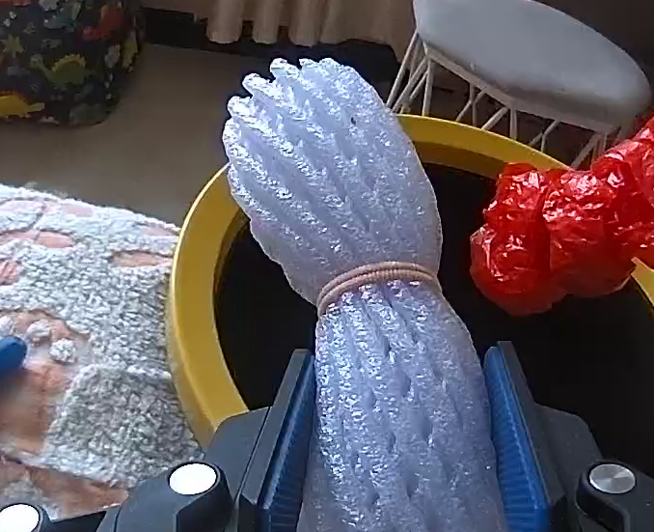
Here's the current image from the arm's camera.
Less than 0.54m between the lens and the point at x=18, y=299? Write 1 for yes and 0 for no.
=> 1
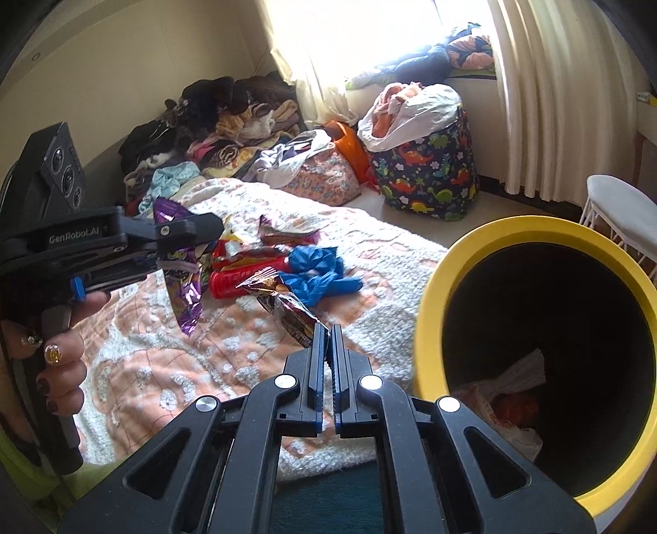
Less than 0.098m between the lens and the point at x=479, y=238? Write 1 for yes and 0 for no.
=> 0
